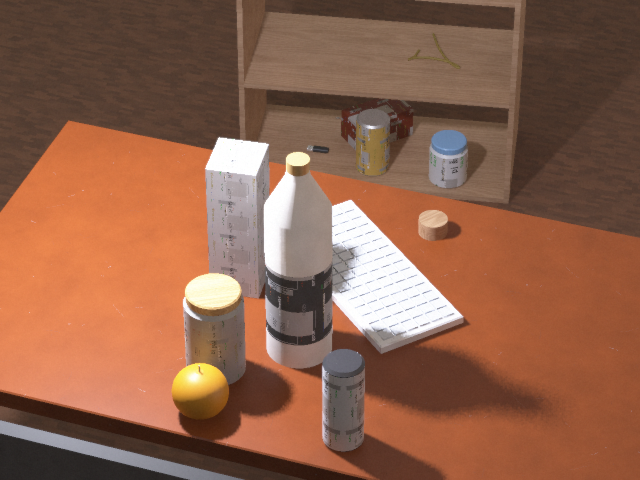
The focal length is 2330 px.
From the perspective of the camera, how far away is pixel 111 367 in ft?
10.126

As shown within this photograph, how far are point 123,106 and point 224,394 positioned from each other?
190.0 centimetres

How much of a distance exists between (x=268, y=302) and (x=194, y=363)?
125 mm

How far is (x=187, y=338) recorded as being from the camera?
9.916 feet

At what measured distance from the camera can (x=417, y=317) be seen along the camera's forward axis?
314.0cm

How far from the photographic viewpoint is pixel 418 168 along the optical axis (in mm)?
4612

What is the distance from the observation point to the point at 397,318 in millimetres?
3139

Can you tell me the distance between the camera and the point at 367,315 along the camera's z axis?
10.314 feet

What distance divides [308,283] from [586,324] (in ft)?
1.351

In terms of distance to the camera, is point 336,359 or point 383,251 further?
point 383,251

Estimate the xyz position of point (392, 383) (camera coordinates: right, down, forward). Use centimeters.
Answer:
(9.5, 18.9, 306.1)

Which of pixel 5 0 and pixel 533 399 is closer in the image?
pixel 533 399

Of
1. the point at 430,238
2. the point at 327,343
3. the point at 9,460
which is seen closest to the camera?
the point at 9,460

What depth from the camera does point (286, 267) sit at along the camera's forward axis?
2.982 m

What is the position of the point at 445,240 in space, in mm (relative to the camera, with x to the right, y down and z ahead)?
(178, 1, 3300)

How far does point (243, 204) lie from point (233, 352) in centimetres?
20.9

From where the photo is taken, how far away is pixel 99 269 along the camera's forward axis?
3.248 metres
